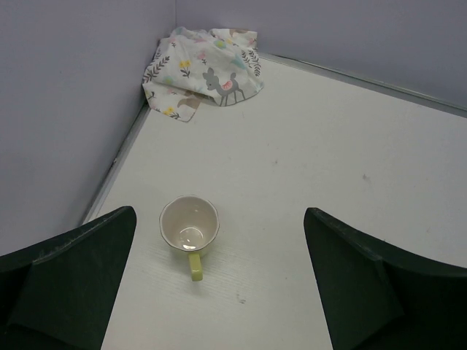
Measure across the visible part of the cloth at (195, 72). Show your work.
Actual size ≈ 27.9 cm
Endpoints: (143, 79), (259, 64)
Size in the image = sqrt((259 - 143)^2 + (79 - 64)^2) = 117 px
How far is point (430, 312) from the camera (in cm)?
5.7
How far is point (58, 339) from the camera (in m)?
0.08
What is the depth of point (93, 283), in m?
0.10
